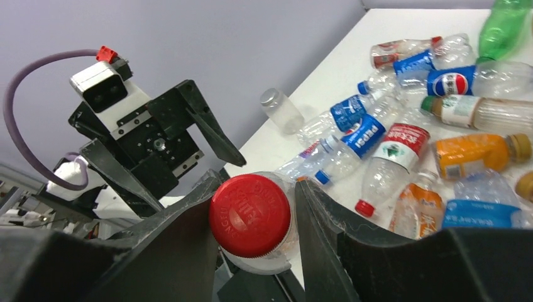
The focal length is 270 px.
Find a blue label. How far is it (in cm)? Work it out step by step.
Position in the image: (449, 81)
Endpoints: (450, 69), (451, 94)
Apparent span = √((451 - 450)² + (94 - 69)²) = 25 px
True span ≈ 4.6 cm
Distance = focal length × true span / apparent span = 270 × 4.6 / 25 = 49.7 cm
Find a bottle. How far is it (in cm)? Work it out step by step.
Position in the image: (278, 107)
Endpoints: (271, 119), (291, 102)
Apparent span = √((291 - 271)² + (119 - 102)²) = 26 px
True span ≈ 6.9 cm
Distance = focal length × true span / apparent span = 270 × 6.9 / 26 = 71.7 cm
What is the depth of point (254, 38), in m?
0.795
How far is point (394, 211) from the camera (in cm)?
44.7
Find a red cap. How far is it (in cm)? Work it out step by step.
Position in the image: (250, 209)
Endpoints: (250, 174), (250, 257)
Apparent span = 257 - 174 = 83 px
True span ≈ 3.0 cm
Distance = focal length × true span / apparent span = 270 × 3.0 / 83 = 9.8 cm
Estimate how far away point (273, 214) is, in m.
0.101
